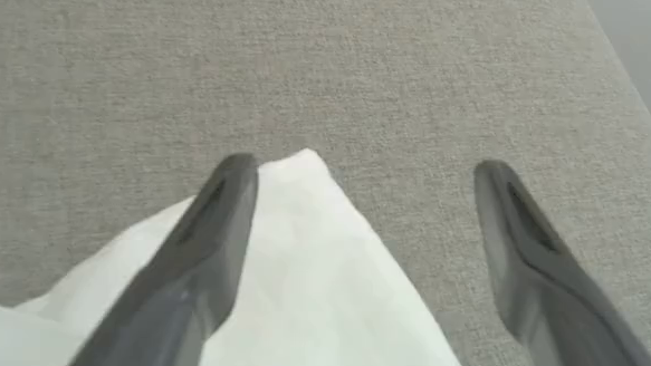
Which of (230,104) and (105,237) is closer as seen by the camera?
(105,237)

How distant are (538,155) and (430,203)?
0.058 m

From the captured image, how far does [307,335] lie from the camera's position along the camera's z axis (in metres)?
0.160

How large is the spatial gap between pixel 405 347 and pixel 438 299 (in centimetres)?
2.6

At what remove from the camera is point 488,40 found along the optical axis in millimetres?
241

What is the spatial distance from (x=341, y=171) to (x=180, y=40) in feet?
0.248

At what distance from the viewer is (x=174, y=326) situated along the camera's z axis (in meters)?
0.074

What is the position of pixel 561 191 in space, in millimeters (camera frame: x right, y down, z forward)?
(93, 3, 216)

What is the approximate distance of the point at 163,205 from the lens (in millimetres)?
169

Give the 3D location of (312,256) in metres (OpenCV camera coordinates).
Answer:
(-0.004, 0.022, 0.168)

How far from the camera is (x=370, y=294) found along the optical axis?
0.166m

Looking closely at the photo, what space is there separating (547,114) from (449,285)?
9.6 cm

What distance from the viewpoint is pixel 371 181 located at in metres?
0.194

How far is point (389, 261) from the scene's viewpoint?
17.2 cm

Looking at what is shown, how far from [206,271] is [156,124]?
4.31 inches

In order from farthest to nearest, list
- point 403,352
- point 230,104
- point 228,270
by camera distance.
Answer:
point 230,104 → point 403,352 → point 228,270

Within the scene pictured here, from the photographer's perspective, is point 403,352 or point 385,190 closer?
point 403,352

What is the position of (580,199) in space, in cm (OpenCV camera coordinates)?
(10.1, 0.7, 21.7)

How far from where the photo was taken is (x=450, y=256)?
189mm

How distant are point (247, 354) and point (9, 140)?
3.85 inches

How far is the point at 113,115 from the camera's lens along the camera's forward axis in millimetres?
178

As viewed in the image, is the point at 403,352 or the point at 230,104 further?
the point at 230,104

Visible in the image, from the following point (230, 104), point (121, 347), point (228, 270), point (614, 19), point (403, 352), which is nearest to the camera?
point (121, 347)
